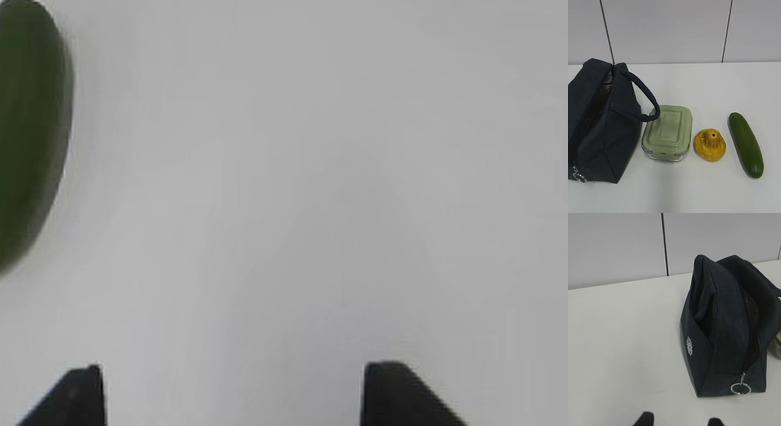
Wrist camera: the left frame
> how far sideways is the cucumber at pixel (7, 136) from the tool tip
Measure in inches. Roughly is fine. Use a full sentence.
Taken left-right from the claw, the cucumber at pixel (7, 136) is located 4 in left.
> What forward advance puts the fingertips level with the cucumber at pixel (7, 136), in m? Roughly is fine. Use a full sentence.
Only counting the approach direction, the cucumber at pixel (7, 136) is forward of the fingertip plane by 0.29 m.
